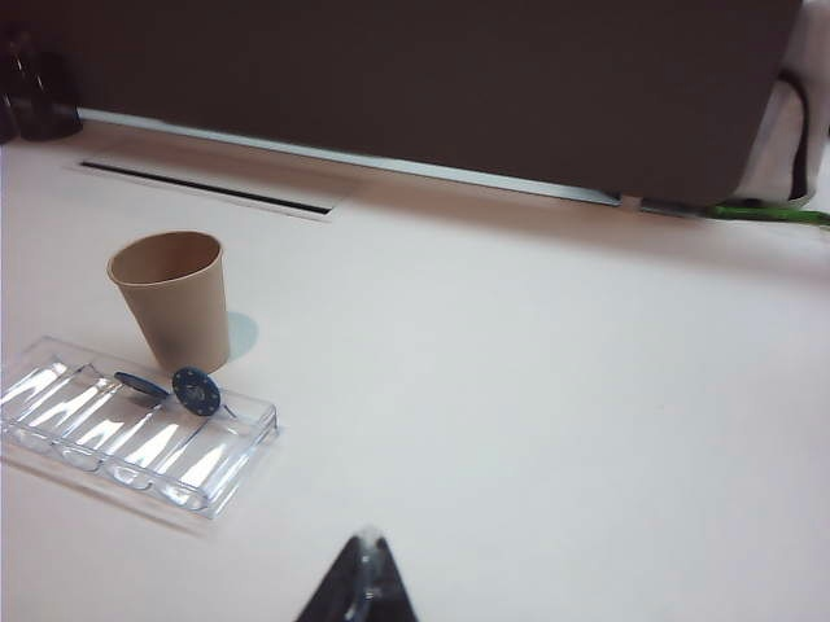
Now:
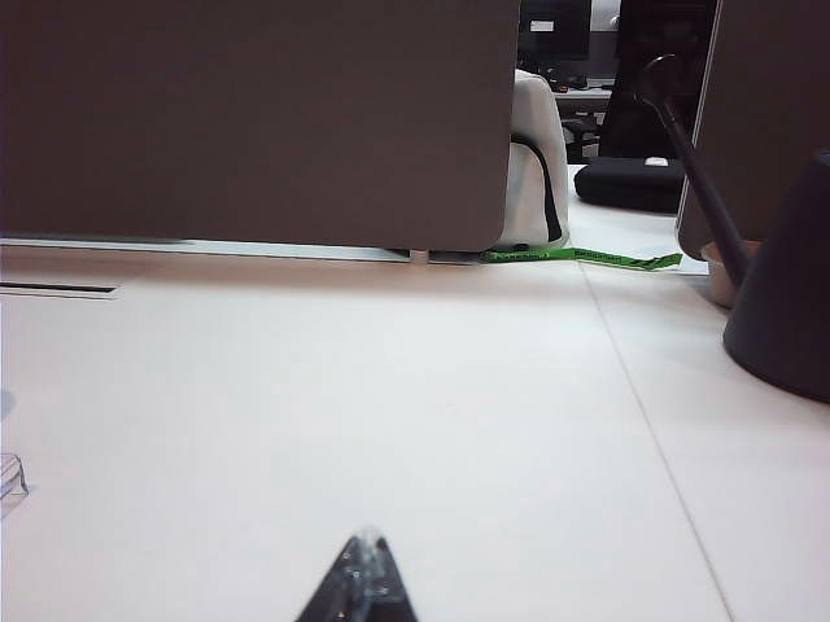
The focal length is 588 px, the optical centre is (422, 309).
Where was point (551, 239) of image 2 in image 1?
[793, 197]
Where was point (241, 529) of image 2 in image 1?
[459, 513]
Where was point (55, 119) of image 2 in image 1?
[282, 28]
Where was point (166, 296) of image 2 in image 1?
[375, 224]
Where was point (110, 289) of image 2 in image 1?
[326, 210]
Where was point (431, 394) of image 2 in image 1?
[641, 390]
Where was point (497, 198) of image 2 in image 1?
[741, 152]
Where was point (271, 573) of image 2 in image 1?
[489, 569]
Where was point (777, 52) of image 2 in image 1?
out of view
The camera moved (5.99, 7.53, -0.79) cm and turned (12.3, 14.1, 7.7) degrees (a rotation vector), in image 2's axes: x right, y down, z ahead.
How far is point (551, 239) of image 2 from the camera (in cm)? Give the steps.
Match in image 1: (793, 197)
Lens distortion: small
With the camera's turn undone = (793, 197) rotated by (-12.3, -14.1, -7.7) degrees = (602, 296)
Shift in y = 296 - 239 = 57 px
Pixels from centre = 296 - 309 = -13 px
Depth = (focal length * move down - pixels from centre * move ahead) / shift = (588 * 7.53 - (-13) * (-0.79)) / 57 = (4427.64 - 10.27) / 57 = 4417.37 / 57 = 77.5 cm
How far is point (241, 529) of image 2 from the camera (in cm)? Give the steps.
Match in image 1: (459, 513)
Lens distortion: small
With the camera's turn undone = (459, 513) rotated by (-12.3, -14.1, -7.7) degrees = (349, 674)
Shift in y = 674 - 529 = 145 px
Pixels from centre = 674 - 309 = 365 px
Depth = (focal length * move down - pixels from centre * move ahead) / shift = (588 * 7.53 - 365 * (-0.79)) / 145 = (4427.64 - (-288.35)) / 145 = 4715.99 / 145 = 32.5 cm
